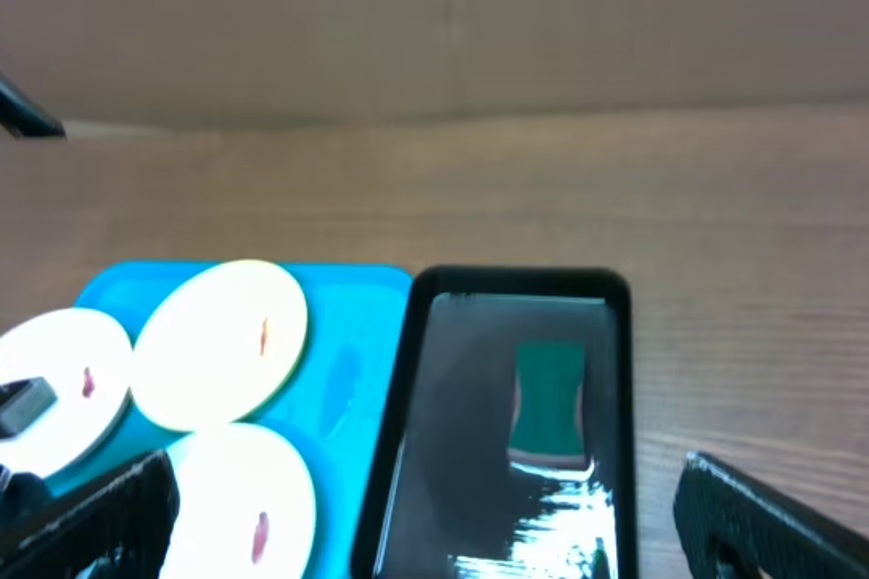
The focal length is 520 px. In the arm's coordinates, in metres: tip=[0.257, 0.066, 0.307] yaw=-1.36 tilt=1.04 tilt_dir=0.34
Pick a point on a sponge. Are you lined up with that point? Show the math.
Sponge: at (544, 447)
Going straight down, the gripper lands: below the picture
Gap right in the picture: about 0.027 m
Gap up in the picture: about 0.091 m
Picture right, in the arm's axes = (cos(yaw), sin(yaw)) = (cos(-1.36), sin(-1.36)) = (0.209, -0.978)
Picture up, in the arm's axes = (-sin(yaw), cos(yaw)) = (0.978, 0.209)
Move = gap right * picture right + gap up * picture up = 0.027 * (0.209, -0.978) + 0.091 * (0.978, 0.209) = (0.095, -0.007) m
New position = tip + move = (0.257, 0.066) + (0.095, -0.007) = (0.352, 0.059) m
Distance to move = sqrt(0.095^2 + (-0.007)^2) = 0.095 m
Lined up (within 0.02 m)? 0.095 >= 0.02, so no
